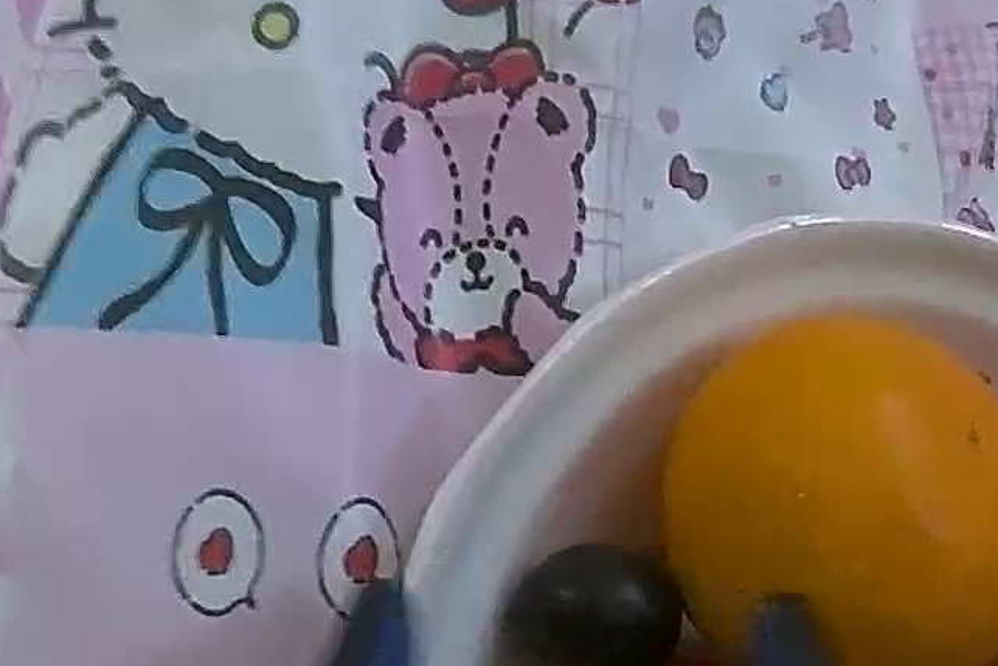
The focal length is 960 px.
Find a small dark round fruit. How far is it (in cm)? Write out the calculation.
Location: (593, 606)
Edge pixels: (508, 597), (682, 621)
Apparent size = √((682 - 508)² + (621 - 597)²) = 176 px
Actual size ≈ 2.7 cm
Depth = focal length × actual size / apparent size = 960 × 2.7 / 176 = 14.7 cm
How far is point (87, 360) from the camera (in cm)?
13.6
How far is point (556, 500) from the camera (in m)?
0.15
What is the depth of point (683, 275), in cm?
15.4
